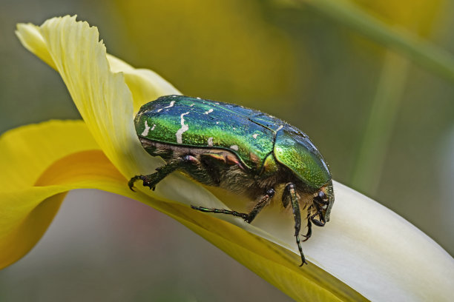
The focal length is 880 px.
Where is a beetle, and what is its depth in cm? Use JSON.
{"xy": [237, 156], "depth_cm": 7.0}
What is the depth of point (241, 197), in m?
0.074
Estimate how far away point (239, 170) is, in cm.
7.0
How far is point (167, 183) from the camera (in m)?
0.070
